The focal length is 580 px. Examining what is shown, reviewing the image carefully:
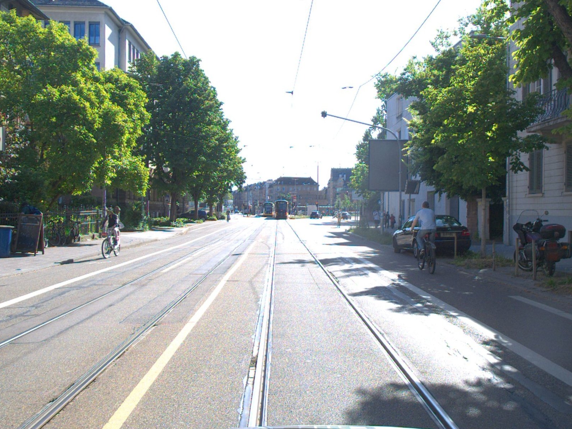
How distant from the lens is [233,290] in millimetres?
11120

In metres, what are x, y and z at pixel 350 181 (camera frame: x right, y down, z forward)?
(4.82, -2.34, 43.26)

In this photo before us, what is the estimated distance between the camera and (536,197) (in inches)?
897

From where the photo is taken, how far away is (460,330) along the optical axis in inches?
285

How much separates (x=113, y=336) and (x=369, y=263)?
415 inches

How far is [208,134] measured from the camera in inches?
2029

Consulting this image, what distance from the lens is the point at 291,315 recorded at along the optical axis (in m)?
8.47

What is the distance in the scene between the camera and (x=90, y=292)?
36.6ft

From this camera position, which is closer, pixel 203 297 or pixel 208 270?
pixel 203 297

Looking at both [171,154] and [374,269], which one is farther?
[171,154]

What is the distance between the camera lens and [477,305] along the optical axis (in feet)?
31.0

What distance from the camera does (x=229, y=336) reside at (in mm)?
7095

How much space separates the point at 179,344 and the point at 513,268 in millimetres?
11093

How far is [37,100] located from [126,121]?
3774 mm

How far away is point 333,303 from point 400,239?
13.9 meters

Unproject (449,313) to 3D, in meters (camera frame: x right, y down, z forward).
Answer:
(2.44, 1.41, 8.58)

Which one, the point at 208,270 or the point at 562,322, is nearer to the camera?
the point at 562,322

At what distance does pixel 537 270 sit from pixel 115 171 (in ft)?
69.5

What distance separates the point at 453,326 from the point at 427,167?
2429cm

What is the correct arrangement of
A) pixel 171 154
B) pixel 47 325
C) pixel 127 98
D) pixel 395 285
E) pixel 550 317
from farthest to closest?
pixel 171 154 > pixel 127 98 > pixel 395 285 > pixel 550 317 > pixel 47 325

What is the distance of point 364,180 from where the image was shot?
142ft

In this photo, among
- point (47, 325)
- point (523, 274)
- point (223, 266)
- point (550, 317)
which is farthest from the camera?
point (223, 266)

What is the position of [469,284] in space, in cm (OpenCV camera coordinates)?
(394, 143, 1232)
